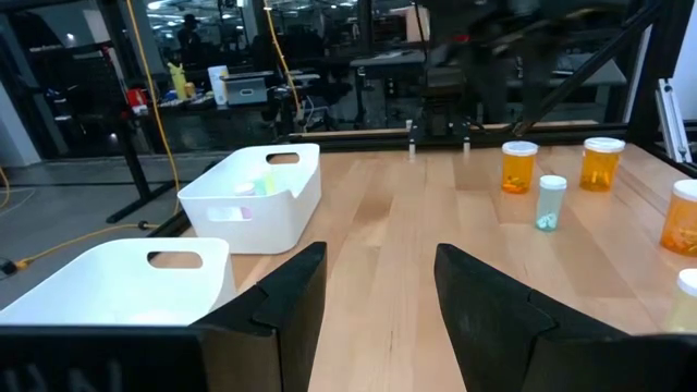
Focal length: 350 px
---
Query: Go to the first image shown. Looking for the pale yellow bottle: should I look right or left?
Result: right
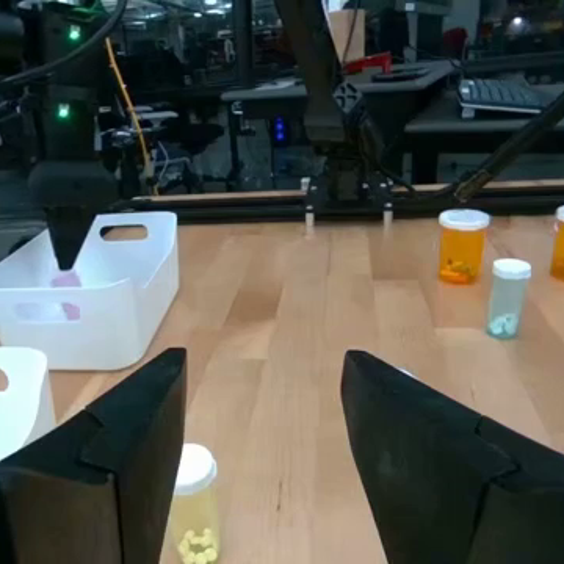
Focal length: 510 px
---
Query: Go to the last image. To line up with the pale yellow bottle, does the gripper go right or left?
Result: left
